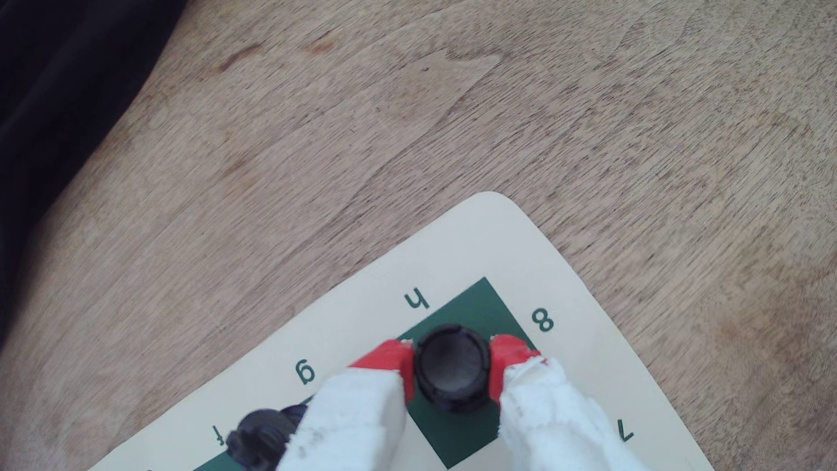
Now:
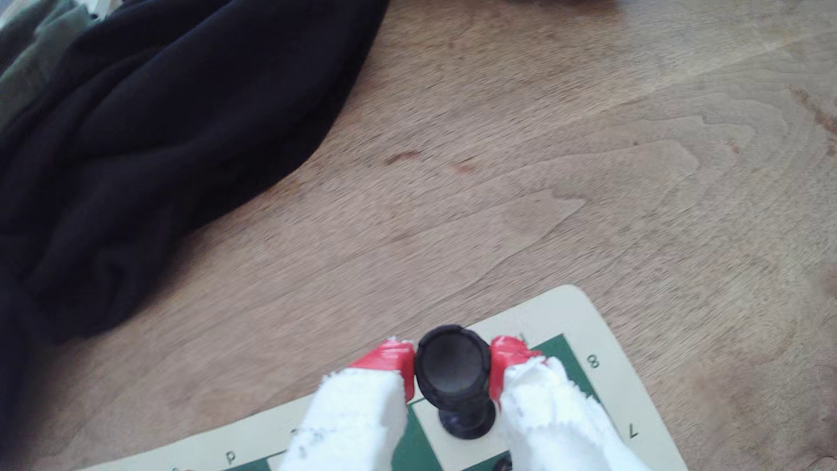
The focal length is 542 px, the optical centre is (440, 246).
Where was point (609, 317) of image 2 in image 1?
[561, 238]
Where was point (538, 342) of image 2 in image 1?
[449, 297]
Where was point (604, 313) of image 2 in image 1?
[553, 231]
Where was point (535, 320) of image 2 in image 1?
[438, 261]
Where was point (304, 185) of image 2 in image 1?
[132, 127]
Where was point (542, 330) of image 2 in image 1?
[452, 277]
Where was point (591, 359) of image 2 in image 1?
[539, 316]
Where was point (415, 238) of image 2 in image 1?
[252, 164]
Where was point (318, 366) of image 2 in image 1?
[157, 378]
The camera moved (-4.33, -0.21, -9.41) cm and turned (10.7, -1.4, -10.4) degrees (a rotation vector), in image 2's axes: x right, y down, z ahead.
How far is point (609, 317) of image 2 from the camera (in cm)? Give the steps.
Same point in image 1: (561, 238)
Lens distortion: too large to triangulate
Estimated depth ≈ 23.8 cm
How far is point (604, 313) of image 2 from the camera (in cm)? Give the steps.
Same point in image 1: (553, 231)
Lens distortion: too large to triangulate
Estimated depth ≈ 23.9 cm
